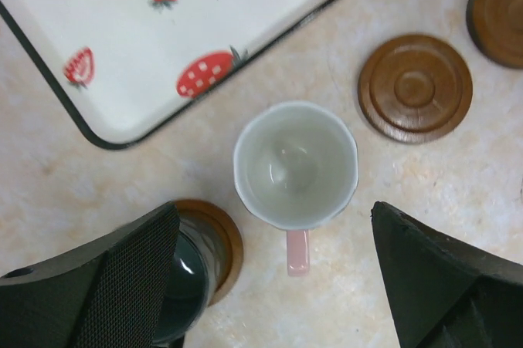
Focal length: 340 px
Tell me the width of the brown coaster at (416, 79) in the real world. Around 4.3 inches.
Depth reading at the white rectangular tray at (131, 44)? Around 13.7 inches.
